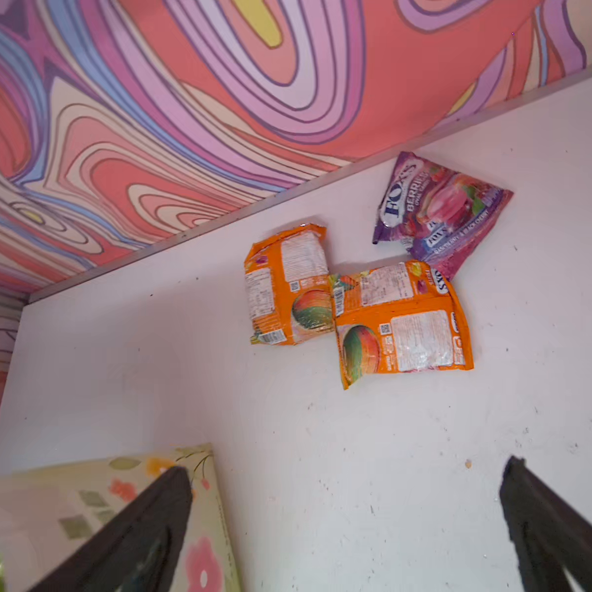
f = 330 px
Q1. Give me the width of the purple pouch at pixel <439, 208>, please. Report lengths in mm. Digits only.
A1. 133

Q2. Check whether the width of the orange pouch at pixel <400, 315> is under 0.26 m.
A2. yes

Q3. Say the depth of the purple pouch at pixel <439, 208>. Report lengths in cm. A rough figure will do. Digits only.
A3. 38

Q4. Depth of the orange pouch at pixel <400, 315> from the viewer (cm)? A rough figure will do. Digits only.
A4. 37

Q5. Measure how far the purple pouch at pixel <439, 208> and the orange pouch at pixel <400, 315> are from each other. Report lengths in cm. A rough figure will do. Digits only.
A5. 13

